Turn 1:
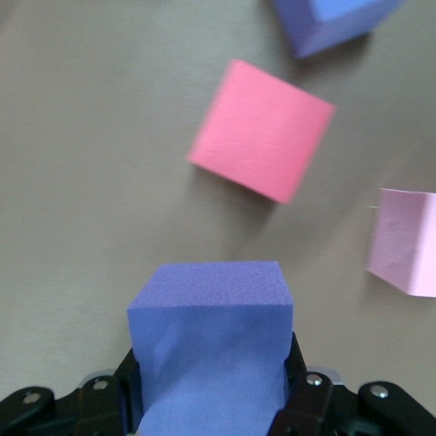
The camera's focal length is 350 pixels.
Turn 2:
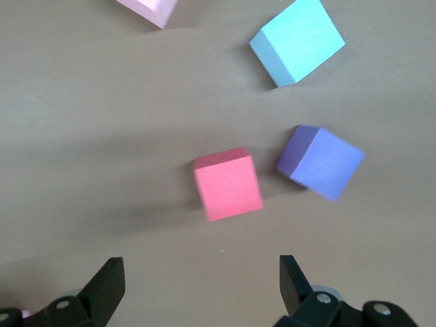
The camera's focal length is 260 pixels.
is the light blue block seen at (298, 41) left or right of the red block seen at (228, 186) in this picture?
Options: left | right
right
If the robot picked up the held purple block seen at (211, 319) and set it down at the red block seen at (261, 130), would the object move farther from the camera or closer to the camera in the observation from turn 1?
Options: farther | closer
farther
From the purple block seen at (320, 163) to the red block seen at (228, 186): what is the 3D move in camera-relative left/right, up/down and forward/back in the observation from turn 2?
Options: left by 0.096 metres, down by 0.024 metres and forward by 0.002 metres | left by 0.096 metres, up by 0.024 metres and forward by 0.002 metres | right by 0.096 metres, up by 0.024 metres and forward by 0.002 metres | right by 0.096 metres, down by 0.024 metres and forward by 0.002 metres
left by 0.096 metres, down by 0.024 metres and forward by 0.002 metres
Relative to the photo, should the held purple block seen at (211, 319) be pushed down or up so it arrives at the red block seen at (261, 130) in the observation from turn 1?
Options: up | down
up
